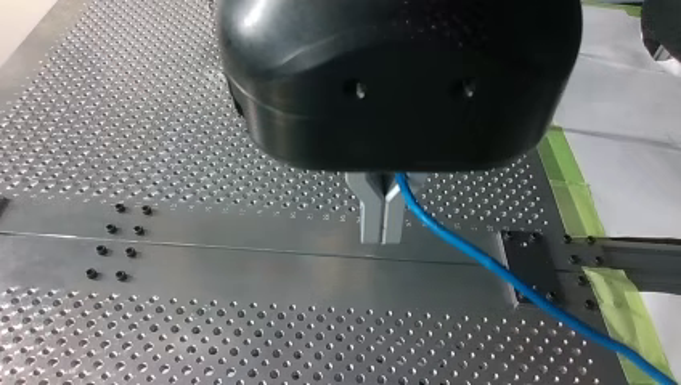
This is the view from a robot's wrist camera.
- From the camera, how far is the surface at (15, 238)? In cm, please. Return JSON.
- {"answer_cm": 53}
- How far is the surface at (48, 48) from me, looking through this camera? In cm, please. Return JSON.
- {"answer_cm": 76}
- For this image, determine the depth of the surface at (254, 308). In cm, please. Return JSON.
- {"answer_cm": 50}
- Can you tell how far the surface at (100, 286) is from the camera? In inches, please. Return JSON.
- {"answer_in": 20}
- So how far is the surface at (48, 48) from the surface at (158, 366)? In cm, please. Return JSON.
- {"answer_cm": 58}
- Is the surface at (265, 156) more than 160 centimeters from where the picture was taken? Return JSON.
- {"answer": false}
